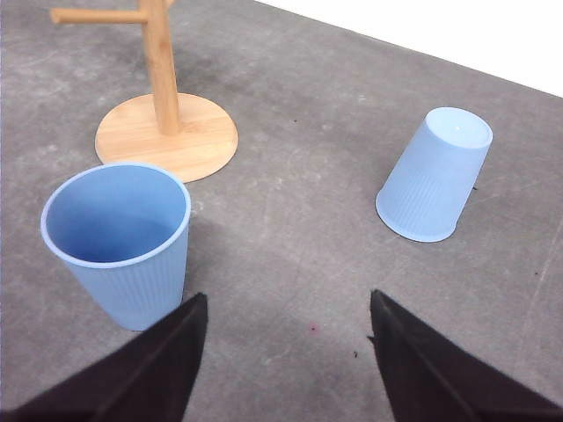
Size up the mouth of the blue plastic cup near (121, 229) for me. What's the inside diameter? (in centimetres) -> 7.7cm
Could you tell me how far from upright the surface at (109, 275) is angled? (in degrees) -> 8 degrees
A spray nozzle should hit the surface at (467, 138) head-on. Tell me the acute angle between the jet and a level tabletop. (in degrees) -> 89 degrees
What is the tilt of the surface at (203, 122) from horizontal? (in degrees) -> 3 degrees
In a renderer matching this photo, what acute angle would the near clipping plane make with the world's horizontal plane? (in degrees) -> 41 degrees
